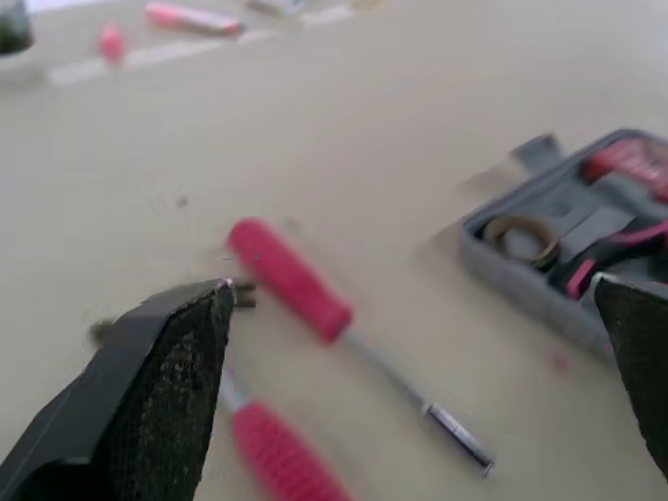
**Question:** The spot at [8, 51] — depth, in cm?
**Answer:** 48.4

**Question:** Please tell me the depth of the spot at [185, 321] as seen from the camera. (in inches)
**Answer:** 3.2

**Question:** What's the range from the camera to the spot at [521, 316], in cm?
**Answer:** 25.1

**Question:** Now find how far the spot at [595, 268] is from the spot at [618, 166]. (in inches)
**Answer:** 4.4

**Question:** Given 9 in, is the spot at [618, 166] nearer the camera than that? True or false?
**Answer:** false

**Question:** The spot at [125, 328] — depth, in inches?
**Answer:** 3.0

